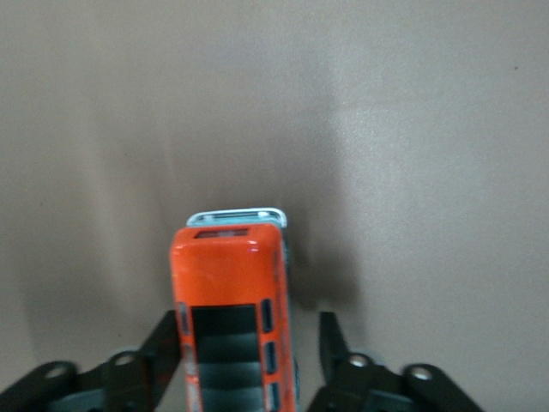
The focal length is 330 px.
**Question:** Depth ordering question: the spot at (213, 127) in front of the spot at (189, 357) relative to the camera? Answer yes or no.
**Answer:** no

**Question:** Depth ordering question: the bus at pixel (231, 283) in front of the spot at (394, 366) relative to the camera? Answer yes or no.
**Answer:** yes

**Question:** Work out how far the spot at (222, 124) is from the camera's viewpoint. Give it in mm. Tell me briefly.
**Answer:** Roughly 173 millimeters from the viewpoint.

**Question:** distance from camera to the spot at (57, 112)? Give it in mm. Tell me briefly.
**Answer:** About 179 millimeters.

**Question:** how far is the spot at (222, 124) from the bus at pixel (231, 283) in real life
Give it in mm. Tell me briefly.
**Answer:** They're about 87 millimeters apart.

